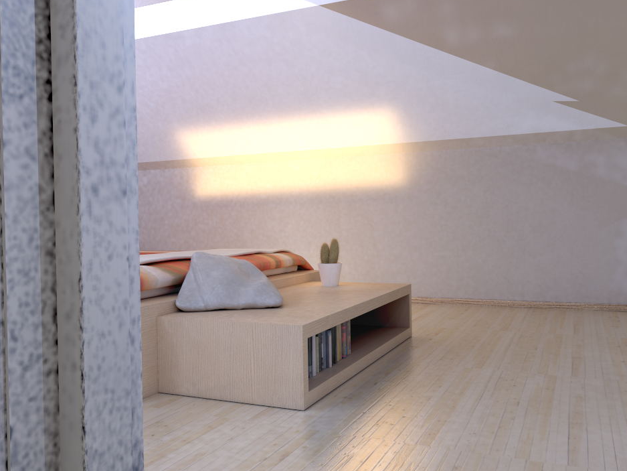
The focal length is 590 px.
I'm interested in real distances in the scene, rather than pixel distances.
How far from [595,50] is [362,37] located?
1.55 metres

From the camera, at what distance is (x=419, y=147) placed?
4809 mm

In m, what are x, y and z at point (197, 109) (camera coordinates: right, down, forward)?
(-1.02, -1.11, 5.21)

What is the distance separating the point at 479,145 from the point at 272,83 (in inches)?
67.6

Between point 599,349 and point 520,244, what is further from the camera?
point 520,244

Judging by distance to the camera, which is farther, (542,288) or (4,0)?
(542,288)

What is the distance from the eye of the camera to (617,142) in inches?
168

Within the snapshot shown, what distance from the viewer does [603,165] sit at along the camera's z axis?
14.1 feet

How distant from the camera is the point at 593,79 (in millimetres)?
3999

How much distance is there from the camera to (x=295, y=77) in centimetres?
467

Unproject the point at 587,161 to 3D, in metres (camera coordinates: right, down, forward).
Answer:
(2.00, -0.54, 4.34)

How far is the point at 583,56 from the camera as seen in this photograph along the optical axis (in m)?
3.91

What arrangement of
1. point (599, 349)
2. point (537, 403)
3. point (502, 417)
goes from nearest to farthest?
point (502, 417) → point (537, 403) → point (599, 349)

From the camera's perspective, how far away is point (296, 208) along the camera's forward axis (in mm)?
5308

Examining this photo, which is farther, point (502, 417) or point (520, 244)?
point (520, 244)

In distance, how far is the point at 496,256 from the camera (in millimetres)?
4615

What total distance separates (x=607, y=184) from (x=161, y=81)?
3.65 meters

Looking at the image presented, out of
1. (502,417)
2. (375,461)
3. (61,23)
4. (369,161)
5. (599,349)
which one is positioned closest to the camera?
(61,23)

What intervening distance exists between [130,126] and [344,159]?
176 inches

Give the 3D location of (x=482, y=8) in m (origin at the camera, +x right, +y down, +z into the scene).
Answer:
(1.11, -1.48, 3.87)

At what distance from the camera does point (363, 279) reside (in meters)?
5.07

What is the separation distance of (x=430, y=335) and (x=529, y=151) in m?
1.86

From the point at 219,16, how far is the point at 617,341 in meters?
3.48
